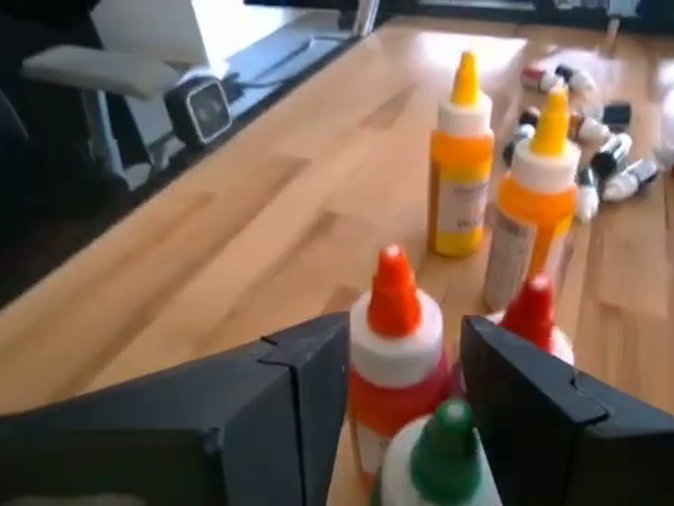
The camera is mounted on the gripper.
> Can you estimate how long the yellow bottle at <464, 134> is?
11.7 cm
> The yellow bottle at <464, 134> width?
3.2 cm
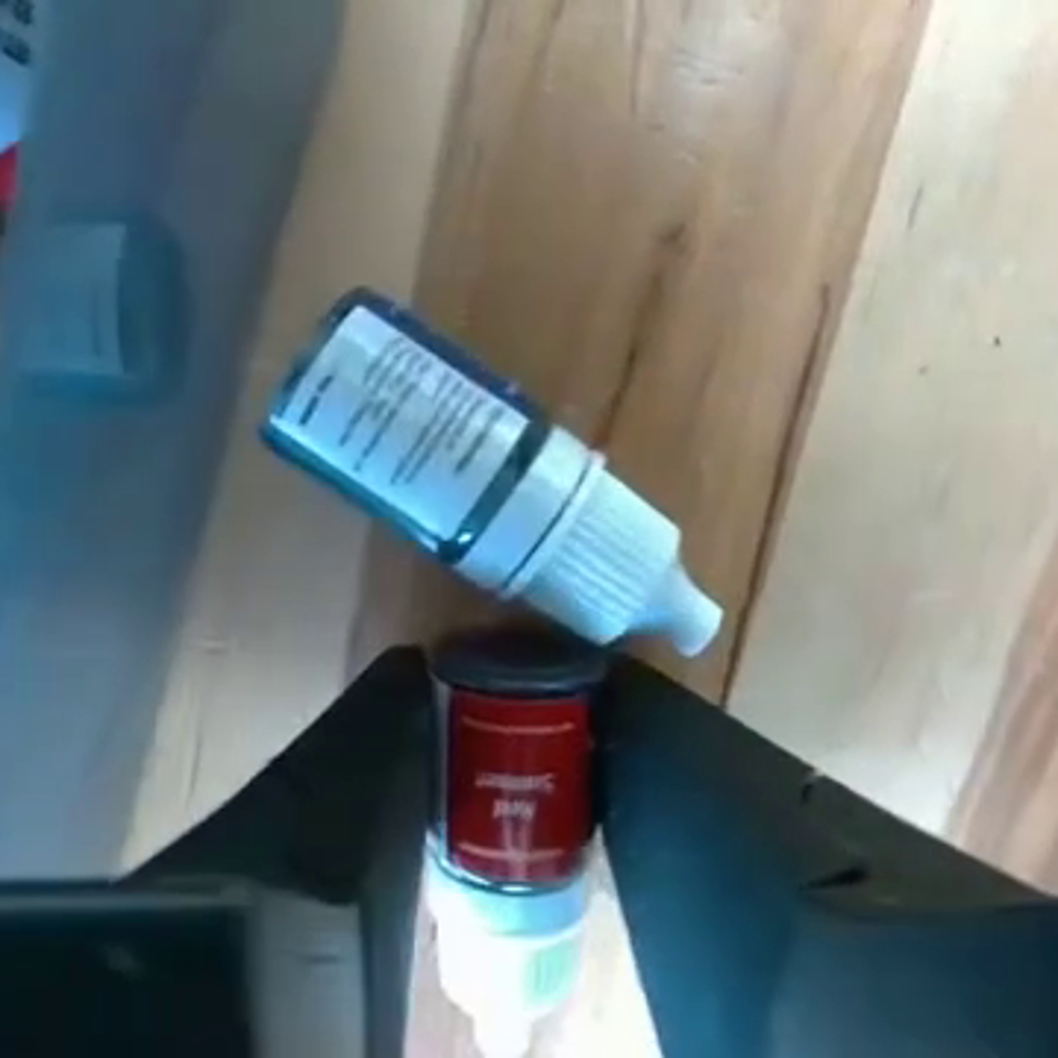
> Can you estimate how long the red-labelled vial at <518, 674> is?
2.4 cm
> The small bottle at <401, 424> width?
1.4 cm
